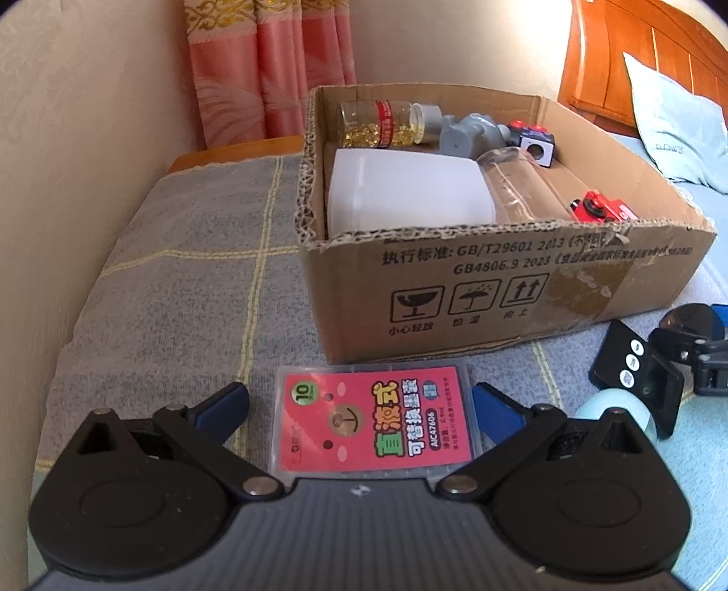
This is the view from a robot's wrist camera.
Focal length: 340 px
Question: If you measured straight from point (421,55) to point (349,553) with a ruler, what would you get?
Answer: 103 cm

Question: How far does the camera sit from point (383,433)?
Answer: 13 cm

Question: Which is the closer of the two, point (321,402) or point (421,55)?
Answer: point (321,402)

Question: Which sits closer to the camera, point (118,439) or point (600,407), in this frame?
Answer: point (118,439)

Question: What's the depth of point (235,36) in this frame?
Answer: 29 cm

